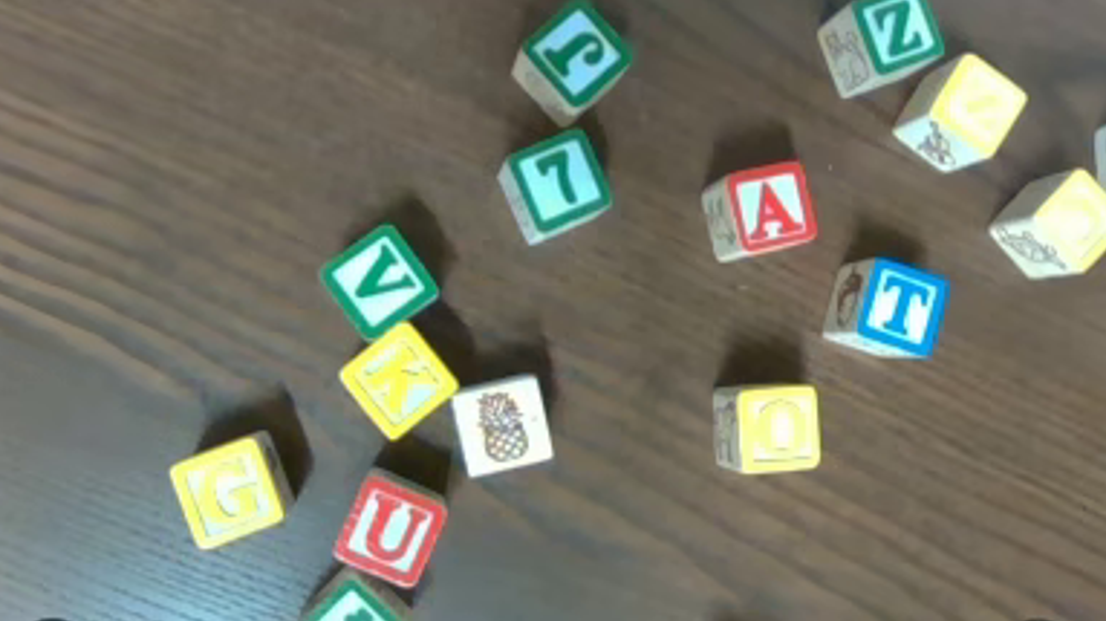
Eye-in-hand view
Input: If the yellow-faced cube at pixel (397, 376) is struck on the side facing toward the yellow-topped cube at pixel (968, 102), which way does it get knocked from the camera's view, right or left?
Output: left
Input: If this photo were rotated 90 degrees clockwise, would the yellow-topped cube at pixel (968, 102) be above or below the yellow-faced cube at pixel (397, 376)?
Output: below
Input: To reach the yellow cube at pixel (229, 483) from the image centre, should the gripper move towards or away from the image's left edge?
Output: towards
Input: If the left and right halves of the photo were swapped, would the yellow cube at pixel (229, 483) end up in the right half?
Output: yes
